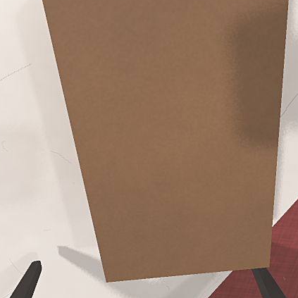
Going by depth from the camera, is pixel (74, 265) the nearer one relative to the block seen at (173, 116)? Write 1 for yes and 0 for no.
0
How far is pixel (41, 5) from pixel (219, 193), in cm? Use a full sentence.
As the crow flies, pixel (41, 5) to pixel (219, 193) is 8.1 cm.
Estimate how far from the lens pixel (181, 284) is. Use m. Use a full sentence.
In this image, the depth of pixel (181, 284) is roughly 0.147 m.
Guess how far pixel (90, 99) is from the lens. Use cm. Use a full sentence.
The distance from the camera to pixel (90, 99) is 7.1 cm.
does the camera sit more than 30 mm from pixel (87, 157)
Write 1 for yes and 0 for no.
1
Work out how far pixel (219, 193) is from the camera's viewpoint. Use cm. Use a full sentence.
The estimated depth of pixel (219, 193) from the camera is 8.3 cm.
